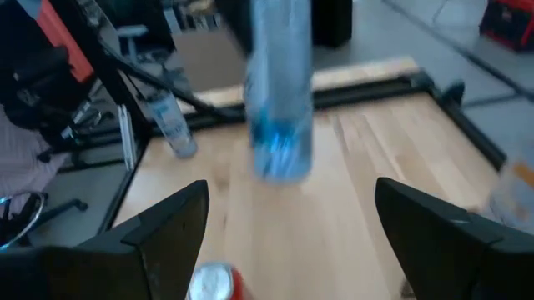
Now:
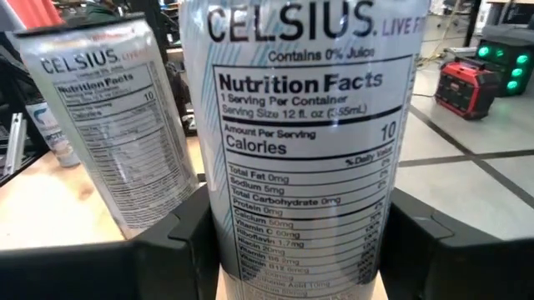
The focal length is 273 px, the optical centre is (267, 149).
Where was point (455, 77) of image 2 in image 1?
[509, 5]
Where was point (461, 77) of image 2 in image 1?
[518, 5]
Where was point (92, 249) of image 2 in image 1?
on the gripper
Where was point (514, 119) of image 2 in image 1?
out of view
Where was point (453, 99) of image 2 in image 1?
[503, 30]
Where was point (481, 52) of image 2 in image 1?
out of view
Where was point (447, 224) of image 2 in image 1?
on the gripper
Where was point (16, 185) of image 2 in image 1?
[142, 179]
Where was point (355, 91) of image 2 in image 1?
out of view
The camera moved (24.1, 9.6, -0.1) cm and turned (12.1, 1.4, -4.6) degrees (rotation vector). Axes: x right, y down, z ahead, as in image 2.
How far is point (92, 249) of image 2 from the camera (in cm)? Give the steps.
Match in image 1: it moves with the camera, so can't triangulate
Estimated depth ≈ 3.6 cm
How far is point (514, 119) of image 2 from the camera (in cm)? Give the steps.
Match in image 1: out of view, so can't triangulate
Estimated depth ≈ 198.8 cm
